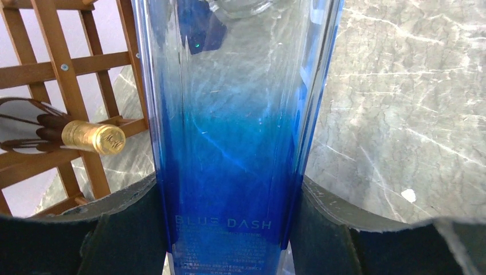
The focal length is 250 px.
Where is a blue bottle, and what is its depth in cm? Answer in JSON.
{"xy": [235, 54], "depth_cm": 7.7}
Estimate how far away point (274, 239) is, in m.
0.113
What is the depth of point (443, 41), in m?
0.230
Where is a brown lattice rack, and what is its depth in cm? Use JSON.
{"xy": [20, 166], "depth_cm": 28.0}
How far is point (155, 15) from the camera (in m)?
0.072
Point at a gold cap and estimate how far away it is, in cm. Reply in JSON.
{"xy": [100, 138], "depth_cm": 22.0}
